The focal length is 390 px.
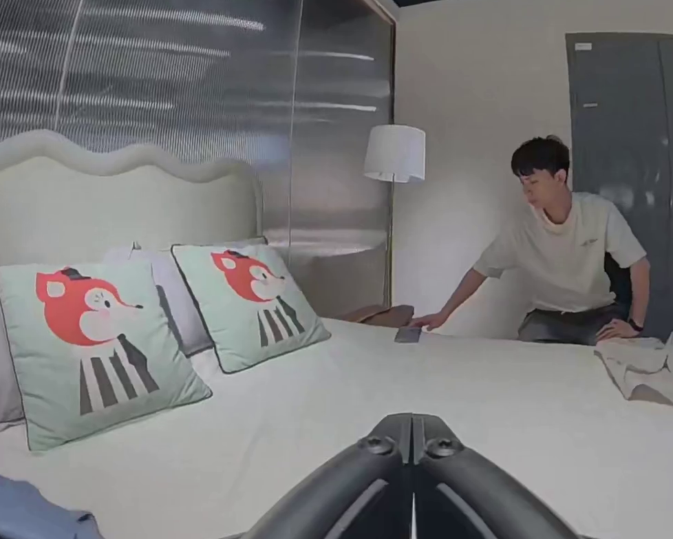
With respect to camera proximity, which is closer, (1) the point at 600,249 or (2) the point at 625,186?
(1) the point at 600,249

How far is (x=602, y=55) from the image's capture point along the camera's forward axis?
80.09 inches

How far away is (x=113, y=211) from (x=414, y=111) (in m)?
2.410

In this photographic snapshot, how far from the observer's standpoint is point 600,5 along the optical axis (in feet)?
6.444

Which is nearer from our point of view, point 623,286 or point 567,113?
point 623,286

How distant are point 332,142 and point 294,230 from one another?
0.645 m

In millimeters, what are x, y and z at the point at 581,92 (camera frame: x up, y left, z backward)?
(1254, -1668, -2166)

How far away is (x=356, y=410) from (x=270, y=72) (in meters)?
1.699

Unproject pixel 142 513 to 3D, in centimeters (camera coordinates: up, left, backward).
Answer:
(-33.4, 28.9, -44.8)

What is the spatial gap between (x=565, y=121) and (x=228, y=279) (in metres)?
2.437

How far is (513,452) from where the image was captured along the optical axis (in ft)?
1.840

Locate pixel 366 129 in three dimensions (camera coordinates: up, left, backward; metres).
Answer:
(0.982, -0.187, -2.642)

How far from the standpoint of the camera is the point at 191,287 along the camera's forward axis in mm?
1089

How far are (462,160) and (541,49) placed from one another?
41.57 inches

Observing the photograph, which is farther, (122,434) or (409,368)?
(409,368)

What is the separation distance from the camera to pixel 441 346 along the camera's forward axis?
1.147 meters

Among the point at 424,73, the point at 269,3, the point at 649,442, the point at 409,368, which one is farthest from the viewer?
the point at 424,73

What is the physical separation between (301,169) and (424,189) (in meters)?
1.162

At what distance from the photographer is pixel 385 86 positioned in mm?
2834

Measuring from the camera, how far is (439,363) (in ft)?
3.314

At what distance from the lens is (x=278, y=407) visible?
0.805 metres

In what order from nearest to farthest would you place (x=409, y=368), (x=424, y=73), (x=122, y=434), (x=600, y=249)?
(x=122, y=434) < (x=409, y=368) < (x=600, y=249) < (x=424, y=73)

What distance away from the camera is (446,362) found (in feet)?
3.336
